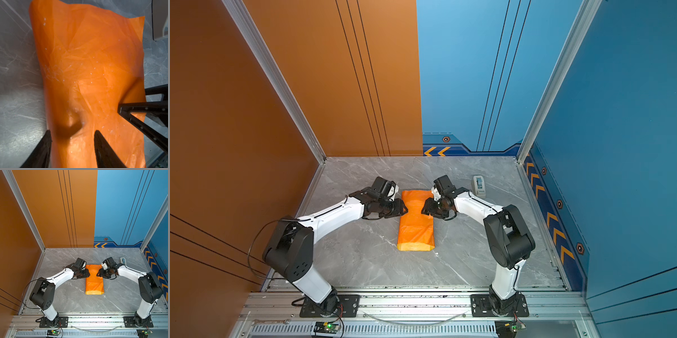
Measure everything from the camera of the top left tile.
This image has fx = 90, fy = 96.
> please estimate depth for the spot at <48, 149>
Approximately 8 cm.
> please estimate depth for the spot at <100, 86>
Approximately 12 cm.
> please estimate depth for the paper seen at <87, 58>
Approximately 10 cm.
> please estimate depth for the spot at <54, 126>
Approximately 10 cm.
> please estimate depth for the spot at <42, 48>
Approximately 9 cm.
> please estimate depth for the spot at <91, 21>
Approximately 10 cm.
